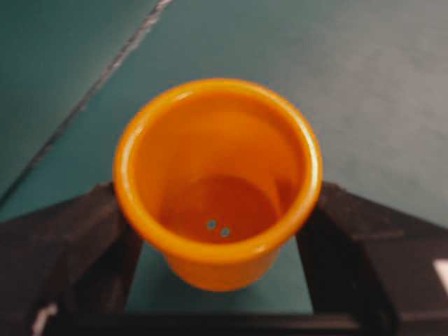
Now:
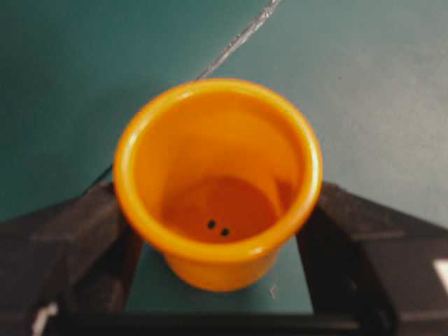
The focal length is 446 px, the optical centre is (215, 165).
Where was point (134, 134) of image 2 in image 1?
moved
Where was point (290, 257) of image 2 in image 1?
hidden
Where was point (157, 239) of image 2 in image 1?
moved
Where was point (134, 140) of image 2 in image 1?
moved
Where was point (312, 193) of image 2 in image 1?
moved
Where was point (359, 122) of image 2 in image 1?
hidden
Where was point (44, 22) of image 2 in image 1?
out of view
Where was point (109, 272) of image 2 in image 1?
on the gripper
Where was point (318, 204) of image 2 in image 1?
on the gripper
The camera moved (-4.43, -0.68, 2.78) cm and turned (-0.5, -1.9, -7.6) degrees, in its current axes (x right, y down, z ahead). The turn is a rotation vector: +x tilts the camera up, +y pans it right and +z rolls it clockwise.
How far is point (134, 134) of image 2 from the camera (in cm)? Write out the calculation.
Match in image 1: it moved, so can't triangulate
Depth by eye ~ 12.5 cm
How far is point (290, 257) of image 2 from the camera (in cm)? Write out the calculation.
Match in image 1: hidden, so can't triangulate
Depth by eye ~ 15.1 cm
